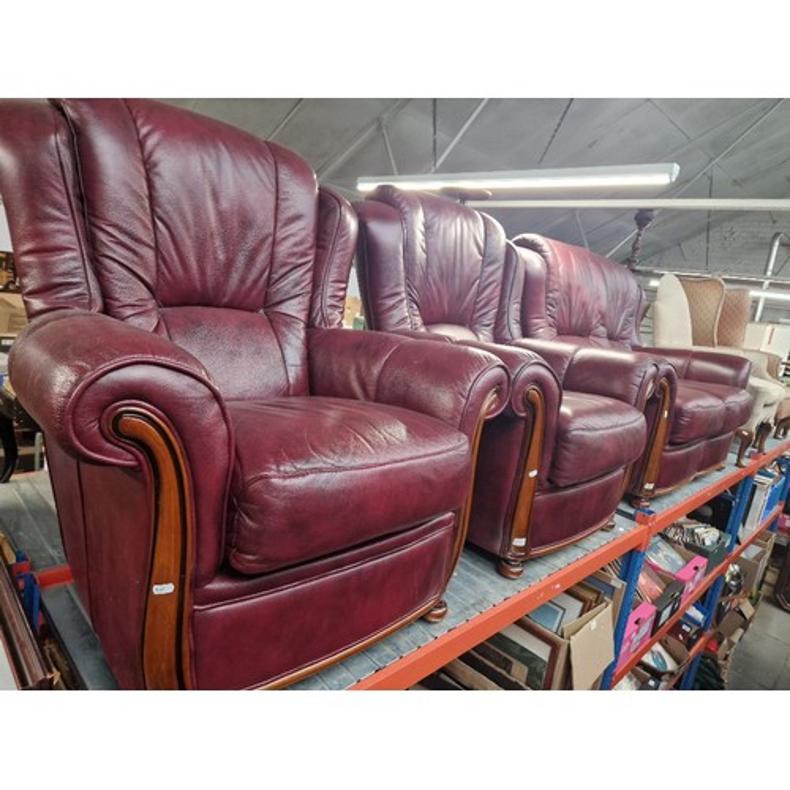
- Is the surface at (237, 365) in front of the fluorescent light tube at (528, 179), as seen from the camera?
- yes
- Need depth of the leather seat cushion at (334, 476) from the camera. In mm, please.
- 1023 millimetres
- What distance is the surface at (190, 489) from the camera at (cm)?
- 92.6 centimetres
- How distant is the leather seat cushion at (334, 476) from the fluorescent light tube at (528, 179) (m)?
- 2.438 metres
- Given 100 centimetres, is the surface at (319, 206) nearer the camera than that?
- no
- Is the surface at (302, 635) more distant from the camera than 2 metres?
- no
